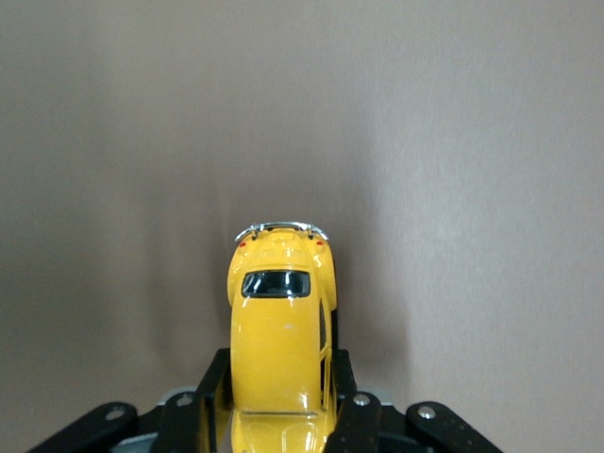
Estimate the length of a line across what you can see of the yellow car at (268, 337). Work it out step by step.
Real span ≈ 3.9 cm
Opposite edges: (230, 338), (331, 336)
Span in the image = √((331 - 230)² + (338 - 336)²) = 101 px
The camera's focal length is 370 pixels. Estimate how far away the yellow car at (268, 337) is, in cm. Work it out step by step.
Distance from the camera = focal length × real span / span in the image = 370 × 3.9 / 101 = 14.3 cm
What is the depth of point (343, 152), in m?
0.163
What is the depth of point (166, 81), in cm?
17.0
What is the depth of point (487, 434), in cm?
16.1
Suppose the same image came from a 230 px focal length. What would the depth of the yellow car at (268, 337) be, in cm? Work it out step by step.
Distance from the camera = focal length × real span / span in the image = 230 × 3.9 / 101 = 8.9 cm
